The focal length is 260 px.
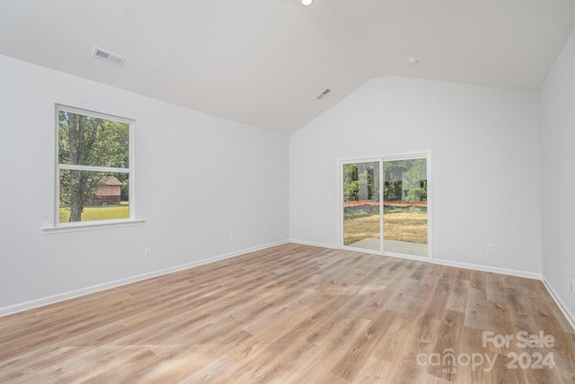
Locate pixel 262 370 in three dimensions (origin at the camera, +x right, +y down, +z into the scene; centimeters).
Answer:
(-18, 126, 183)

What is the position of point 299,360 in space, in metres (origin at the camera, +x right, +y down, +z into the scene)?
(0.09, 1.26, 1.93)

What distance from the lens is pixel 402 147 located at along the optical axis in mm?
4863

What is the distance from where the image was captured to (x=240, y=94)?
14.3 ft

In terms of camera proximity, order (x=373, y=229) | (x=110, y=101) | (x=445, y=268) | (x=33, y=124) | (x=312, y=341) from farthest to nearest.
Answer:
1. (x=373, y=229)
2. (x=445, y=268)
3. (x=110, y=101)
4. (x=33, y=124)
5. (x=312, y=341)

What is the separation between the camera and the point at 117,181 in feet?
11.8

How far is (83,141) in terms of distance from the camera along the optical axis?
3305 mm

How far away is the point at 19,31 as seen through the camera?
2467 mm

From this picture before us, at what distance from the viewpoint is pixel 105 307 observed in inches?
112

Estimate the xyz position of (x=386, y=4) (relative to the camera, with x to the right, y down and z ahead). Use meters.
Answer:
(1.04, -1.95, 2.69)

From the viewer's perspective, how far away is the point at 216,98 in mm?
4281

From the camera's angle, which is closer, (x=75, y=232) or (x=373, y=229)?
(x=75, y=232)

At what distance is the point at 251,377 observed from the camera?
1752mm

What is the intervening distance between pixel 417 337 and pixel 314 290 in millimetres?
1326

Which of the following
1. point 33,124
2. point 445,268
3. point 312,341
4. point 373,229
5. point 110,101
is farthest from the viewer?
point 373,229

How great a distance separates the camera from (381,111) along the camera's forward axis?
201 inches

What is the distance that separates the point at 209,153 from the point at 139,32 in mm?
2125

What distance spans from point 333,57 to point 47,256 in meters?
4.63

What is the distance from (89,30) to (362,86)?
4.51m

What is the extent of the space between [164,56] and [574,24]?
13.5ft

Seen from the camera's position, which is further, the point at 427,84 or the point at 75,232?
the point at 427,84

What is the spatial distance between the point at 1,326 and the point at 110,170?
1.93 metres

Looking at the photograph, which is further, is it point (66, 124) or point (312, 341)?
point (66, 124)
